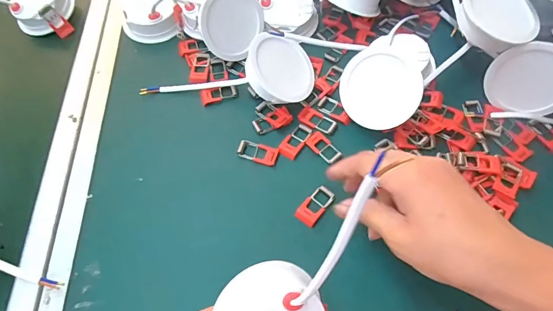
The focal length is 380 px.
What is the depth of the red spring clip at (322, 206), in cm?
32.9
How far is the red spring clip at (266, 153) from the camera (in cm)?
35.6
